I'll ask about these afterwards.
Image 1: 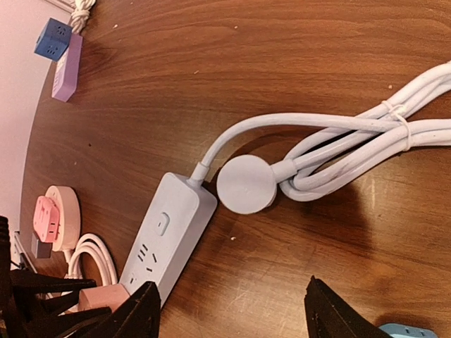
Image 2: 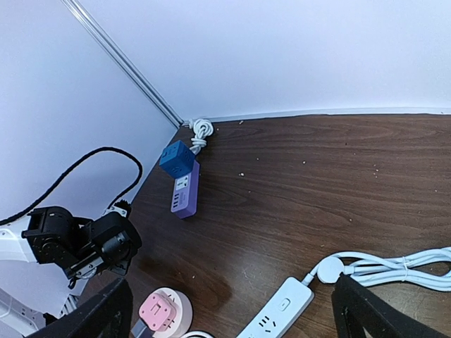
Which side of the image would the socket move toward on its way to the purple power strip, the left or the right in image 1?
left

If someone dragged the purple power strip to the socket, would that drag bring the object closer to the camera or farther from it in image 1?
closer

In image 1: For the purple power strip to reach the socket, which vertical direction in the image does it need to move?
down

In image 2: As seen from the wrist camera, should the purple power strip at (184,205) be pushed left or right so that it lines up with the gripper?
right

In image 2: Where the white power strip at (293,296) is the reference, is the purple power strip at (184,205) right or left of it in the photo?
left

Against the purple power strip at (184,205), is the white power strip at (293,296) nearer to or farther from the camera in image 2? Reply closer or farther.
closer

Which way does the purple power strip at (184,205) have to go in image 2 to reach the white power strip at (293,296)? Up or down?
down

